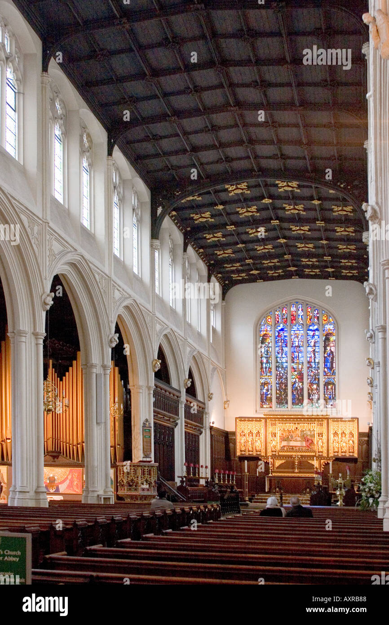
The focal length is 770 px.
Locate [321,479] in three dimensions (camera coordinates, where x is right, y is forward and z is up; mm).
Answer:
(4925, 29844, -6453)

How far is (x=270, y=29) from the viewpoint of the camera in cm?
1503

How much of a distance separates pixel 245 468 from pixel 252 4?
21683 millimetres

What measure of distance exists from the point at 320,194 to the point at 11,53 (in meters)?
11.7

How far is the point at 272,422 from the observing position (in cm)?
3225

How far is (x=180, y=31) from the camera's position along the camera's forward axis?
50.2 feet

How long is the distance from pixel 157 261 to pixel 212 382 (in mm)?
9182

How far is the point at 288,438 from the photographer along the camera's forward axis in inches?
1249

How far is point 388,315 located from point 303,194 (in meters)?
15.1

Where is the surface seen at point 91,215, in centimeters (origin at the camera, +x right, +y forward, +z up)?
(-246, 1841, 232)

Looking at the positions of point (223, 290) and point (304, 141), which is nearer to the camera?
point (304, 141)

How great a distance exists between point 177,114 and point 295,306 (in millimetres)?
16527

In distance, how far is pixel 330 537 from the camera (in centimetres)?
771

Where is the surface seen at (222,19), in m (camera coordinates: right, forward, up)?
(0.53, 14.88, 5.64)

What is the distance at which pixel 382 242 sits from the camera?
34.0ft

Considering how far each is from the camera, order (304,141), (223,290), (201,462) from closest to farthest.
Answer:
(304,141)
(201,462)
(223,290)

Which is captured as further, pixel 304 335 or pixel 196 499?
pixel 304 335

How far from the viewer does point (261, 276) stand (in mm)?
33531

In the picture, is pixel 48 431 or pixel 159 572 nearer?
pixel 159 572

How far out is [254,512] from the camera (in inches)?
867

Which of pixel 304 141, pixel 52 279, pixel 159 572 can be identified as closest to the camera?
pixel 159 572

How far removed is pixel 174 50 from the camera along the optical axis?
15.8 m

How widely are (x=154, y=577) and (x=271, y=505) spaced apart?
766 cm
